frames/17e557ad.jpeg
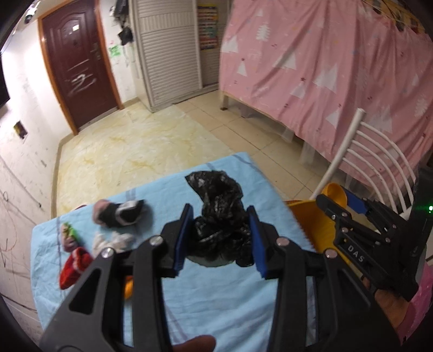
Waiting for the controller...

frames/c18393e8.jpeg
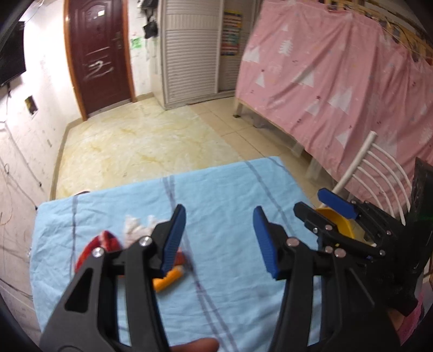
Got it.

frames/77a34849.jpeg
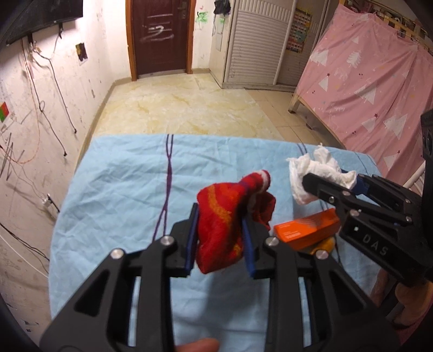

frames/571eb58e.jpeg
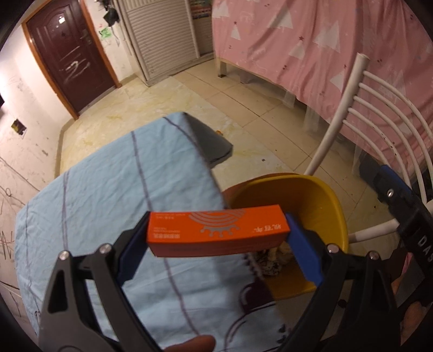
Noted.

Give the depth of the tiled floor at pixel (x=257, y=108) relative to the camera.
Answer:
1317 millimetres
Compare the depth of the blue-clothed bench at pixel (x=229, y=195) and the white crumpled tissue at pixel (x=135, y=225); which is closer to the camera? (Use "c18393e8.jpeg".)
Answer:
The white crumpled tissue
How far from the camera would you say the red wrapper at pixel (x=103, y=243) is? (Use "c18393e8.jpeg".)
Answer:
161 millimetres
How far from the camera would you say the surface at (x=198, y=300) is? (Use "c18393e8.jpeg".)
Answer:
166 millimetres
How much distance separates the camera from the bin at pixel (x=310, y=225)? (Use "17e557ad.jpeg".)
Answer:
435 millimetres
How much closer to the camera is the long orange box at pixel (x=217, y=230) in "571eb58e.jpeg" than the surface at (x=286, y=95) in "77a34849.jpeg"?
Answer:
1963 millimetres
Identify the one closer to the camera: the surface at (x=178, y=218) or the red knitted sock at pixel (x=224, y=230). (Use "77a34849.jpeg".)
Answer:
The red knitted sock at pixel (x=224, y=230)
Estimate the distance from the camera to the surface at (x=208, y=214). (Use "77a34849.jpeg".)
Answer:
99 millimetres
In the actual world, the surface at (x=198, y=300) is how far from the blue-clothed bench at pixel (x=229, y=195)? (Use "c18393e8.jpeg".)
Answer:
179 millimetres
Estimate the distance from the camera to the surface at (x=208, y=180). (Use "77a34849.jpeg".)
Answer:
193 millimetres
